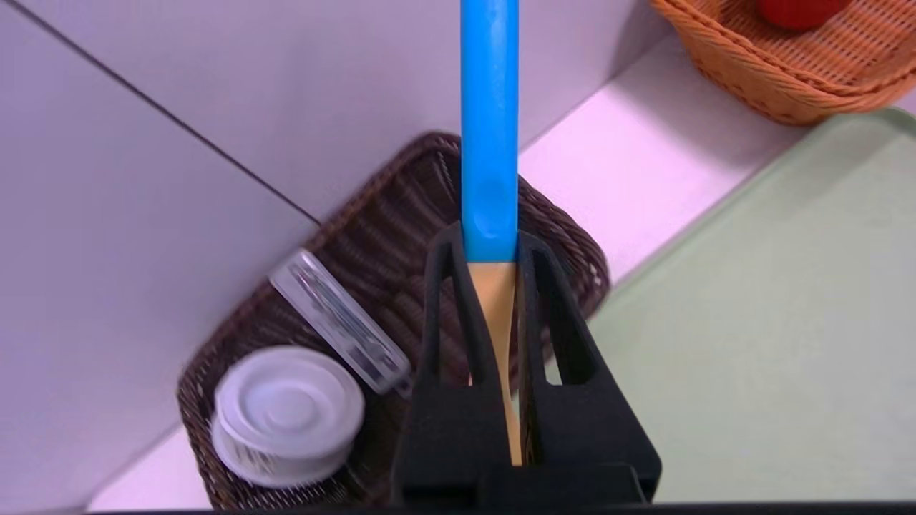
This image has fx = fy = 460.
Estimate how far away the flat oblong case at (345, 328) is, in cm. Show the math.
Actual span ≈ 3.7 cm
Edges: (329, 344), (364, 311)
Span in pixels = √((364 − 329)² + (344 − 311)²) = 48 px
Distance from the camera = focal length × actual span ÷ span in pixels = 460 × 3.7 ÷ 48 = 35.5 cm
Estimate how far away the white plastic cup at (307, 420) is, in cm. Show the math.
Actual span ≈ 10.6 cm
Edges: (214, 405), (359, 429)
Span in pixels = √((359 − 214)² + (429 − 405)²) = 147 px
Distance from the camera = focal length × actual span ÷ span in pixels = 460 × 10.6 ÷ 147 = 33.2 cm
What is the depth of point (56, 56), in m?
0.207
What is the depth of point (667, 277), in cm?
36.7
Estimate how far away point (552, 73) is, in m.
0.402
